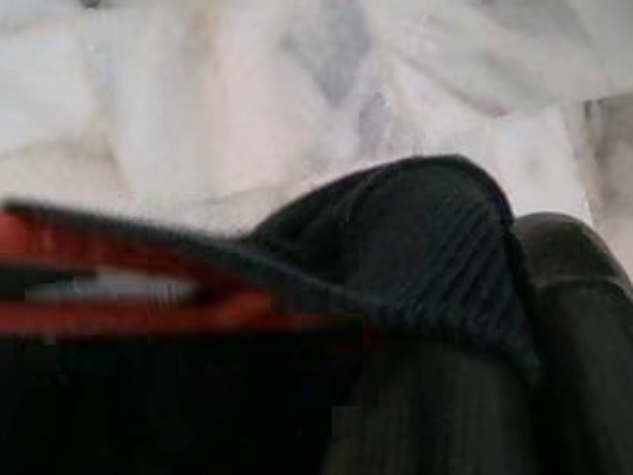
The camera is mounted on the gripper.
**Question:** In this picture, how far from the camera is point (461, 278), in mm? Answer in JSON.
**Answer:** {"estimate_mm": 66}

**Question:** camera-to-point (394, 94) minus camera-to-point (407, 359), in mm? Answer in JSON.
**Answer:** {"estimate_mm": 913}

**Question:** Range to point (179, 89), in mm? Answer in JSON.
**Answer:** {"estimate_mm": 915}

